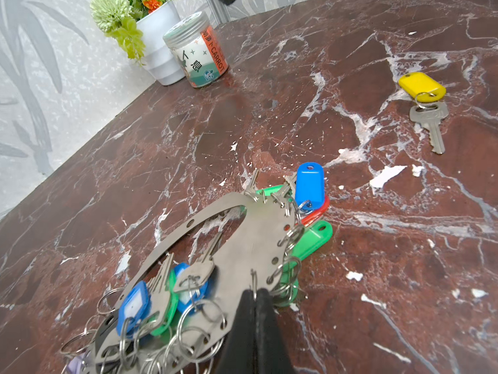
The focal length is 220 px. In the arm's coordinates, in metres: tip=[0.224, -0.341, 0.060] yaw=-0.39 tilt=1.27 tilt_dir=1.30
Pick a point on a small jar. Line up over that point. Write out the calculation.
Small jar: at (190, 40)
Spot straight below the gripper: (287, 332)
Gap right in the picture ≈ -0.092 m
Gap up in the picture ≈ 0.366 m
Picture right, in the arm's axes = (cos(yaw), sin(yaw)) = (cos(-0.39), sin(-0.39)) = (0.925, -0.380)
Picture up, in the arm's axes = (-sin(yaw), cos(yaw)) = (0.380, 0.925)
Move = gap right * picture right + gap up * picture up = -0.092 * (0.925, -0.380) + 0.366 * (0.380, 0.925) = (0.054, 0.374) m
Target = tip + move = (0.224, -0.341) + (0.054, 0.374) = (0.278, 0.033) m
Distance to move = sqrt(0.054^2 + 0.374^2) = 0.378 m
Already lined up (within 0.02 m)? 0.378 >= 0.02, so no
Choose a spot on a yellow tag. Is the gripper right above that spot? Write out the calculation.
Yellow tag: at (417, 83)
Spot straight below the gripper: (287, 332)
Gap right in the picture ≈ 0.147 m
Gap up in the picture ≈ 0.168 m
Picture right, in the arm's axes = (cos(yaw), sin(yaw)) = (cos(-0.39), sin(-0.39)) = (0.925, -0.380)
Picture up, in the arm's axes = (-sin(yaw), cos(yaw)) = (0.380, 0.925)
Move = gap right * picture right + gap up * picture up = 0.147 * (0.925, -0.380) + 0.168 * (0.380, 0.925) = (0.200, 0.100) m
Target = tip + move = (0.224, -0.341) + (0.200, 0.100) = (0.424, -0.241) m
Distance to move = sqrt(0.200^2 + 0.100^2) = 0.224 m
Lined up (within 0.02 m)? 0.224 >= 0.02, so no
